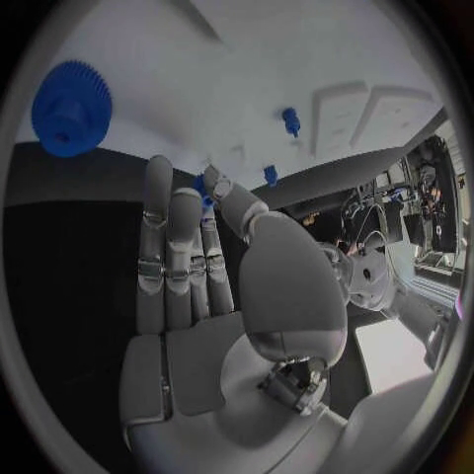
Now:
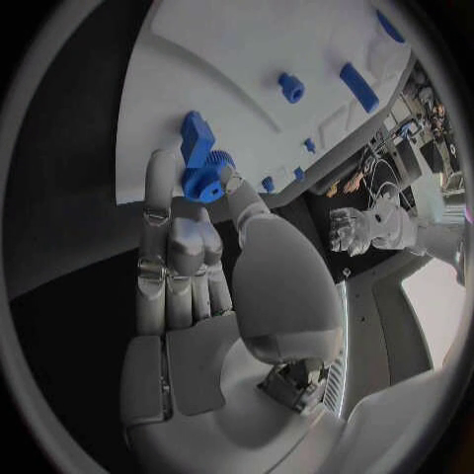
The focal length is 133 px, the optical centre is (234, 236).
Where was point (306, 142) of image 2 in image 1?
[285, 115]
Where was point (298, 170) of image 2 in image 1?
[270, 169]
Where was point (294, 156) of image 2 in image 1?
[262, 137]
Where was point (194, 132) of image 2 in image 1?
moved
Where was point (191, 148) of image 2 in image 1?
moved
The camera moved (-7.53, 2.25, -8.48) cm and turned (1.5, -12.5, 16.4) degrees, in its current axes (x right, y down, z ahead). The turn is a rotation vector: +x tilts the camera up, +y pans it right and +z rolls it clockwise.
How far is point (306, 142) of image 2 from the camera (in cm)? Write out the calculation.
In image 1: (285, 115)
Lens distortion: too large to triangulate
Depth by eye ≈ 17.2 cm
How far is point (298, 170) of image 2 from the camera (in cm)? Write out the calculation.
In image 1: (270, 169)
Lens distortion: too large to triangulate
Depth by eye ≈ 26.9 cm
